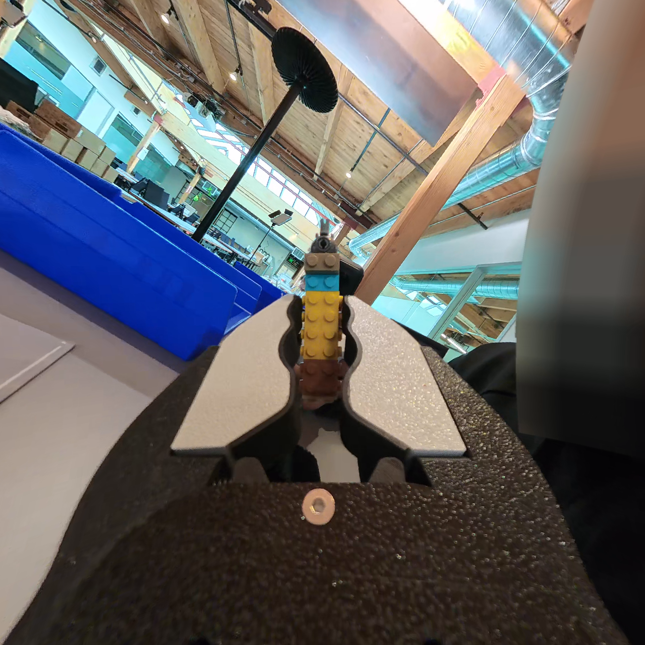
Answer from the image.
The Euclidean distance from the partly built lego model @ (320, 328) to the spot at pixel (16, 115) measures 305.3 cm.
From the viewpoint, the spot at pixel (322, 472) is farther than the partly built lego model @ (320, 328) by approximately 15.0 cm.
From the viewpoint of this photo, the spot at pixel (582, 568) is 4.5 cm away.
The depth of the spot at pixel (484, 126) is 175.7 cm.
The photo places the spot at pixel (428, 252) at a depth of 450.4 cm.
The spot at pixel (120, 581) sits 4.0 cm from the camera.
